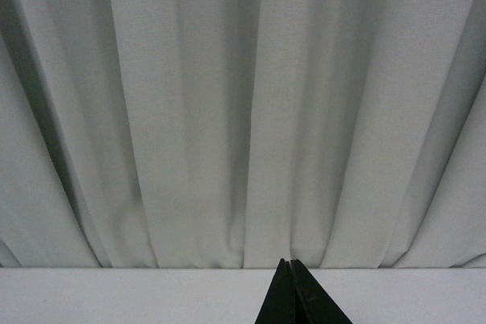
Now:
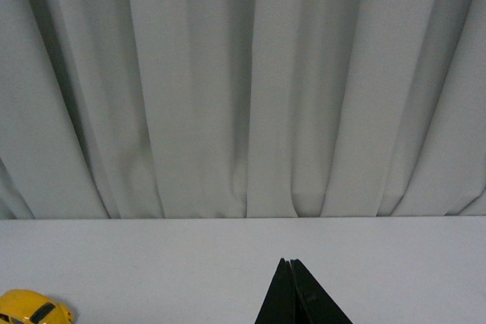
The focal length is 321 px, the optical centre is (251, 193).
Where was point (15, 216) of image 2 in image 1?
[1, 265]
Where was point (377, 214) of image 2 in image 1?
[379, 266]
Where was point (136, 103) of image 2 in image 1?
[127, 161]
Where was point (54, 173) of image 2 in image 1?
[40, 225]
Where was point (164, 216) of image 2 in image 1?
[157, 266]
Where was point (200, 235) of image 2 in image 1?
[195, 289]
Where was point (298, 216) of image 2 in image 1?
hidden
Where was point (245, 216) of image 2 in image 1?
[241, 266]
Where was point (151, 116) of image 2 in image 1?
[143, 177]
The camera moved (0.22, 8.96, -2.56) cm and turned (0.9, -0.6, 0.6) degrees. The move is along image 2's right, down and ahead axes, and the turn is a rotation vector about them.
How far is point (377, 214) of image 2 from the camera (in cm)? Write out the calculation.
Same point in image 1: (379, 266)
Lens distortion: small
With the camera's turn undone = (379, 266) rotated by (-0.9, 0.6, -0.6) degrees = (384, 270)
Disparity in y = 270 - 214 = 56 px
Pixels from centre = 270 - 193 = 77 px
Depth = (focal length * move down - pixels from centre * move ahead) / disparity = (321 * 8.96 - 77 * (-2.56)) / 56 = (2876.16 - (-197.12)) / 56 = 3073.28 / 56 = 54.9 cm
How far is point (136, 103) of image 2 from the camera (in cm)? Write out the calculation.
Same point in image 1: (127, 161)
Lens distortion: small
With the camera's turn undone = (127, 161) rotated by (-0.9, 0.6, -0.6) degrees = (131, 167)
Disparity in y = 167 - 103 = 64 px
Pixels from centre = 167 - 193 = -26 px
Depth = (focal length * move down - pixels from centre * move ahead) / disparity = (321 * 8.96 - (-26) * (-2.56)) / 64 = (2876.16 - 66.56) / 64 = 2809.6 / 64 = 43.9 cm
